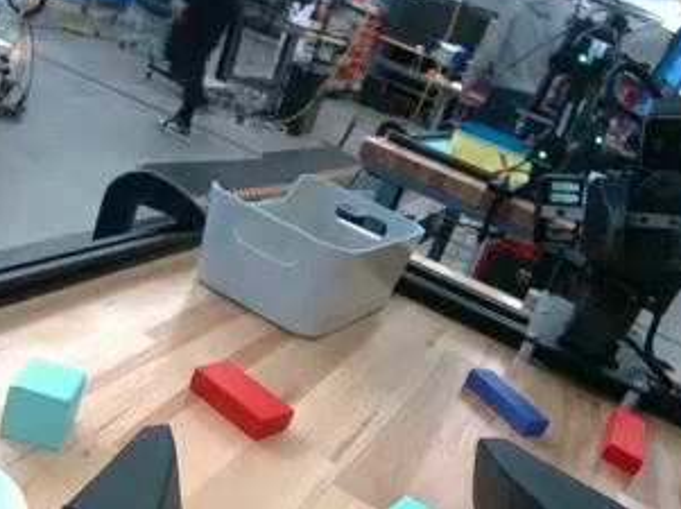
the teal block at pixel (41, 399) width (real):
3 centimetres
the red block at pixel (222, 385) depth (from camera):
44 centimetres
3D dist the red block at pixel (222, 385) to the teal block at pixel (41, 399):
12 centimetres
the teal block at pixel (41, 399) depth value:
34 centimetres
